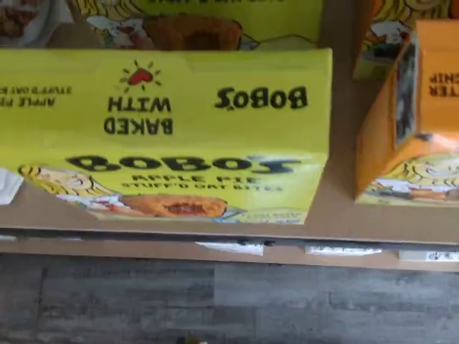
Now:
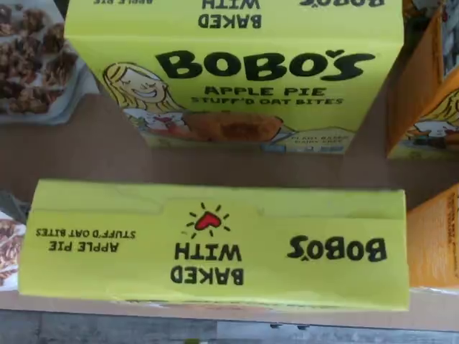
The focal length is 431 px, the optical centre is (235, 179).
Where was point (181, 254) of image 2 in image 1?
[113, 107]
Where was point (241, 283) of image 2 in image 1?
[170, 132]
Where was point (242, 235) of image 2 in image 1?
[173, 89]
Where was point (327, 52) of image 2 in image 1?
out of view
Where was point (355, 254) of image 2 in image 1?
[278, 103]
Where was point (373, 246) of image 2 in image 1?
[295, 95]
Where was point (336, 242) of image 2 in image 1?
[261, 93]
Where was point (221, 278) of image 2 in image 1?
[152, 128]
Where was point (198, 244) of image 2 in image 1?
[130, 98]
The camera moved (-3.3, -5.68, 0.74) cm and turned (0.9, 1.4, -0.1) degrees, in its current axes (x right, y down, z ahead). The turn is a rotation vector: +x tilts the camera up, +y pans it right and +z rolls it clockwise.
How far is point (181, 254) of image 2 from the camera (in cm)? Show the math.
In image 1: (113, 107)
Lens distortion: small
Without the rotation = (113, 107) rotated by (-0.9, -1.4, 0.1) degrees = (102, 113)
Shift in y = 113 − 254 = -141 px
Pixels from centre = 113 − 179 = -66 px
Depth = (focal length × move down − pixels from centre × move ahead) / shift = (431 × (-5.68) − (-66) × 0.74) / (-141) = (-2448.08 − (-48.84)) / (-141) = -2399.24 / (-141) = 17.0 cm
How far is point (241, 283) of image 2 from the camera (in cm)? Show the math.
In image 1: (170, 132)
Lens distortion: small
Without the rotation = (170, 132) rotated by (-0.9, -1.4, 0.1) degrees = (159, 139)
Shift in y = 139 − 283 = -144 px
Pixels from centre = 139 − 179 = -40 px
Depth = (focal length × move down − pixels from centre × move ahead) / shift = (431 × (-5.68) − (-40) × 0.74) / (-144) = (-2448.08 − (-29.6)) / (-144) = -2418.48 / (-144) = 16.8 cm
